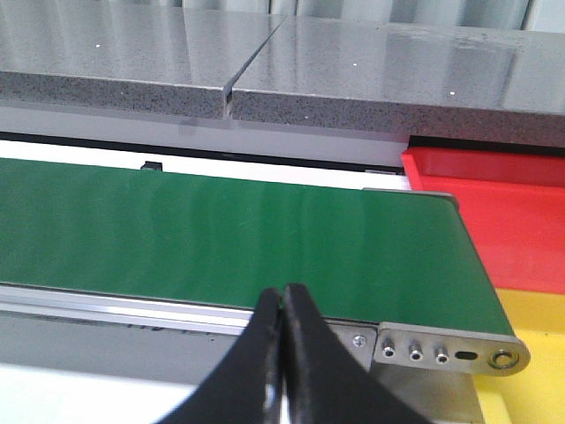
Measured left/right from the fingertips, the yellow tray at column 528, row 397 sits 156 mm to the right.
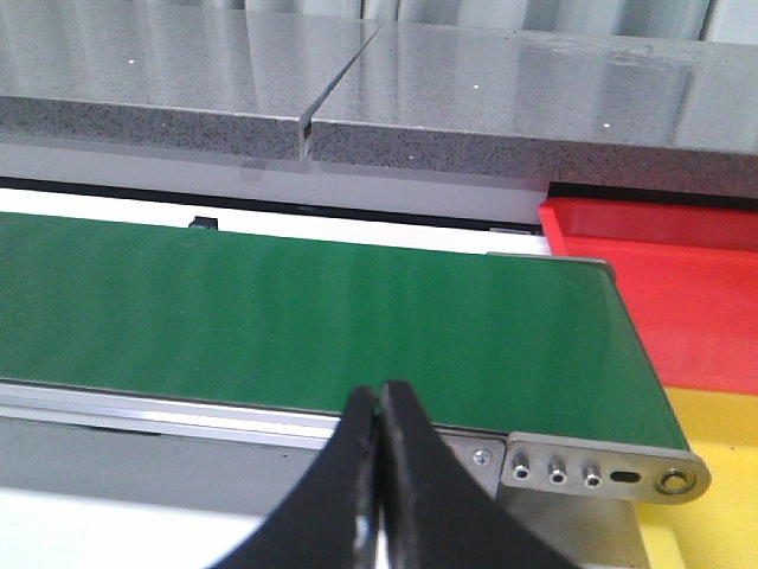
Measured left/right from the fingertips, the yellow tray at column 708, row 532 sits 156 mm to the right.
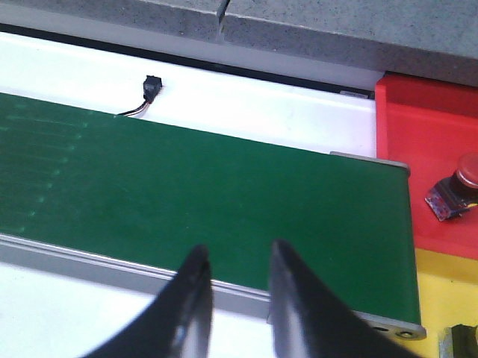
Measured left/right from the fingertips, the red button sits 215 mm to the right.
